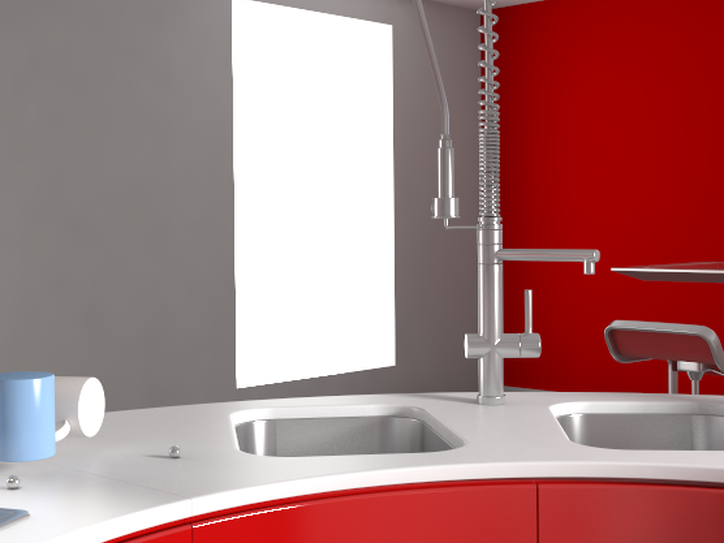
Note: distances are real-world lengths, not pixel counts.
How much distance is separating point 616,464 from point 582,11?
6.14m

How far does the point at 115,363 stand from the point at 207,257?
782mm

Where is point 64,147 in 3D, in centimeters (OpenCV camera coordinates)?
(-140, -58, 540)

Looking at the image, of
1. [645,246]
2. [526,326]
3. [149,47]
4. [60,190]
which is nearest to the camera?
[526,326]

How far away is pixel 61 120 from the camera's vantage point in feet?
17.7

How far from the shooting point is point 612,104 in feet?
23.3

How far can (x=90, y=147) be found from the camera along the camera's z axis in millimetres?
5504

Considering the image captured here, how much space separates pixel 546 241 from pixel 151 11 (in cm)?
303

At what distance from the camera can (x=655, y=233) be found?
6939 mm

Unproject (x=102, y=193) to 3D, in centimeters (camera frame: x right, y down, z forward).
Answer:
(-126, -38, 556)

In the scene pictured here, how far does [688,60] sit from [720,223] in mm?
969

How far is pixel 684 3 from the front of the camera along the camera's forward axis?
6.76 meters

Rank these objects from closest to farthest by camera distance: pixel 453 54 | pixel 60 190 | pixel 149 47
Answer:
pixel 60 190, pixel 149 47, pixel 453 54

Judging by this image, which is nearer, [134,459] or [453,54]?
[134,459]

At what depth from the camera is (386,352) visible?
7227mm

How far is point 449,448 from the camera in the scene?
1.69 metres

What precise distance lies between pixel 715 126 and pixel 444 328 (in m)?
2.10

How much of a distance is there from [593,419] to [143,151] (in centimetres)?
415

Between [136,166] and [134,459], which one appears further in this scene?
[136,166]

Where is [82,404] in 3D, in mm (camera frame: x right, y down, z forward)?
(-368, 175, 1513)

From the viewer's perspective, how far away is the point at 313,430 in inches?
75.8

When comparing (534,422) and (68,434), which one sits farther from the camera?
(534,422)

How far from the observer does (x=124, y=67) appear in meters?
5.64
